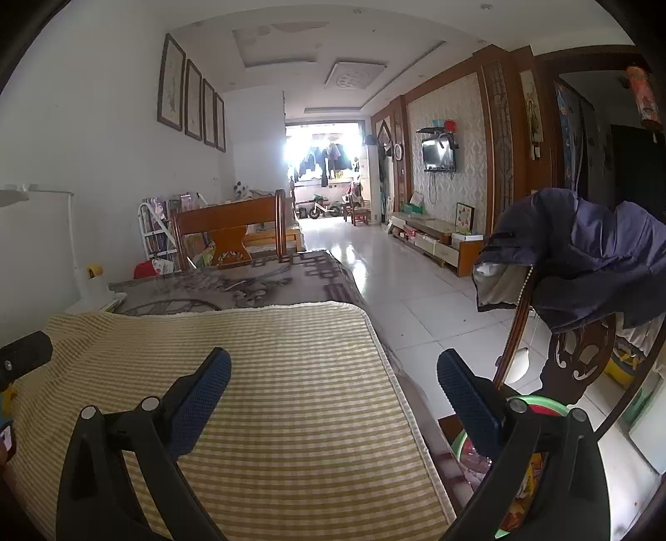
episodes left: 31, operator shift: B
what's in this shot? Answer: A gripper camera view over a table with a checked cloth, looking down a long tiled living room toward a bright window with hanging clothes.
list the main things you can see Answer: A checked cloth on a table, wooden chairs, a white lamp, a wall-mounted TV, framed pictures, a bookshelf, a jacket over a chair and a bin.
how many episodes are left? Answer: 31 episodes
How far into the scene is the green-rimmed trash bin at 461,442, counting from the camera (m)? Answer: 0.253 metres
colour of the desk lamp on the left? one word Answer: White
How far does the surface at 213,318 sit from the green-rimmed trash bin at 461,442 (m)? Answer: 0.463 metres
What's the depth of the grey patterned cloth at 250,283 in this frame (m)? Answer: 0.617 metres
